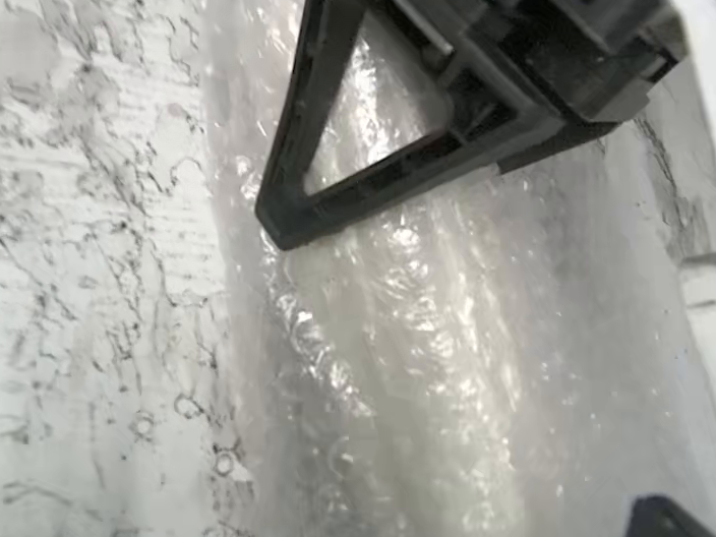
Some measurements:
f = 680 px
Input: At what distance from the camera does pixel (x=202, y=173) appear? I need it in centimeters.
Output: ~22.0 cm.
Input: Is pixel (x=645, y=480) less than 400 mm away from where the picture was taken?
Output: Yes.
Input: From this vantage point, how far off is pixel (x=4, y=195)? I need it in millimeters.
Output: ~187 mm.
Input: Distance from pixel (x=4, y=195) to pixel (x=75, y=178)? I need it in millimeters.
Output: ~20 mm.
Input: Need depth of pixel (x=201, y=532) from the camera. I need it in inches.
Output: ~8.0 in.
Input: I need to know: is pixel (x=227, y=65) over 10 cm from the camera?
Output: Yes.
